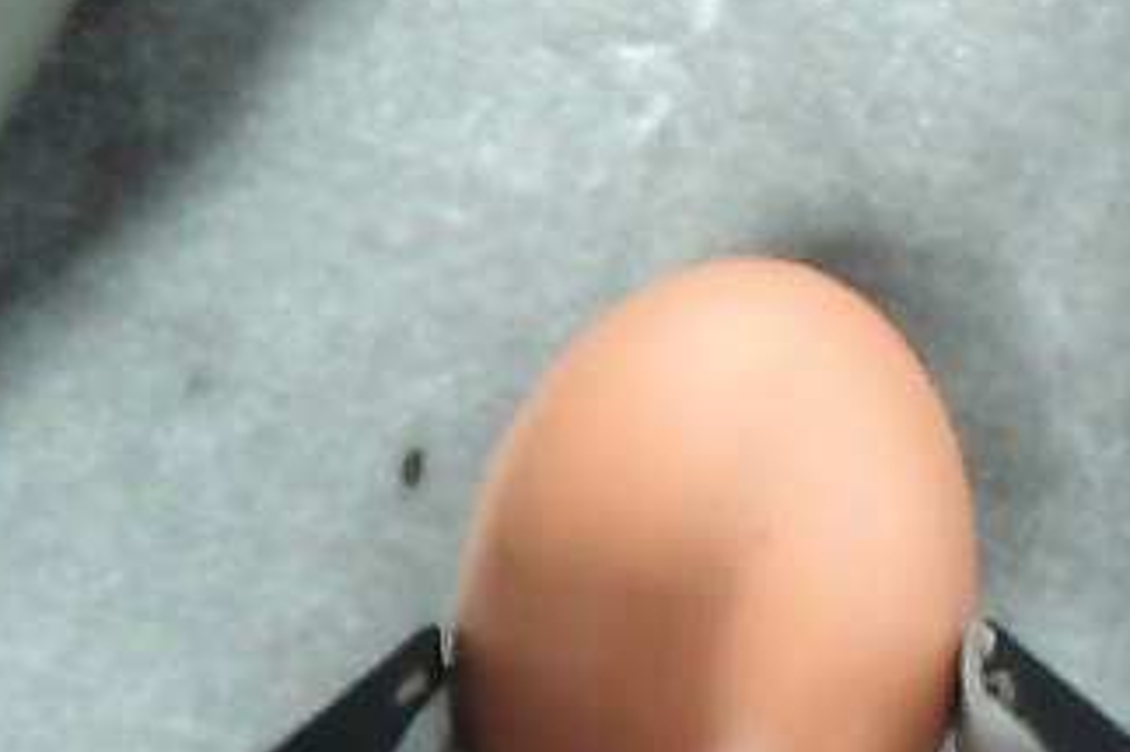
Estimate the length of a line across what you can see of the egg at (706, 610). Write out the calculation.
True span ≈ 4.0 cm
Opposite edges: (468, 557), (956, 667)
Apparent span = √((956 - 468)² + (667 - 557)²) = 500 px
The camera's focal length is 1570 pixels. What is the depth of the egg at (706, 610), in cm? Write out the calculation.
Distance = focal length × true span / apparent span = 1570 × 4.0 / 500 = 12.6 cm
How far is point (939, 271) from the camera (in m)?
0.16
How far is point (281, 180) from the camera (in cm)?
16.7
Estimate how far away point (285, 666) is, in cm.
16.0
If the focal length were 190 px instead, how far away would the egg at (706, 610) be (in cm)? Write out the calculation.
Distance = focal length × true span / apparent span = 190 × 4.0 / 500 = 1.5 cm
